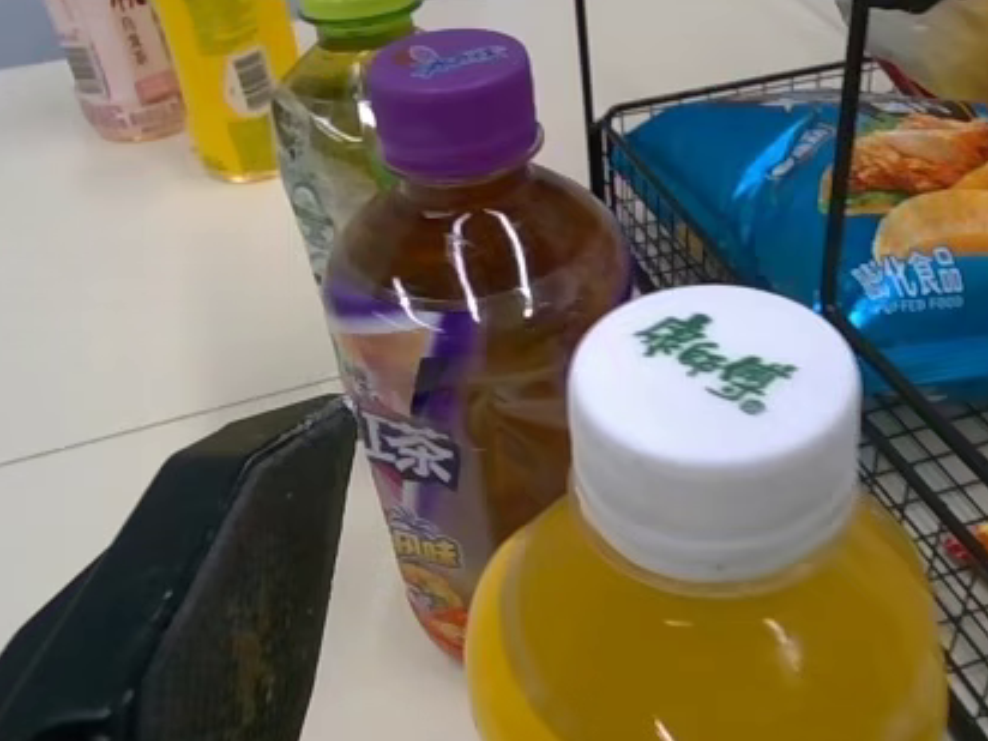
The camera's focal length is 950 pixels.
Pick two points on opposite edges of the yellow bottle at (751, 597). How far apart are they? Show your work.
Physical size: about 5.8 cm
Opposite edges: (476, 597), (931, 597)
Size in the image = 931 - 476 = 455 px
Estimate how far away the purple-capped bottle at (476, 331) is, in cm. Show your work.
Physical size: about 5.7 cm
Opposite edges: (343, 371), (626, 288)
Size in the image = sqrt((626 - 343)^2 + (371 - 288)^2) = 295 px
Depth = focal length * physical size / size in the image = 950 * 5.7 / 295 = 18.4 cm
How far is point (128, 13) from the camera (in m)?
0.460
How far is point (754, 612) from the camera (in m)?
0.100
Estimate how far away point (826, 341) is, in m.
0.097
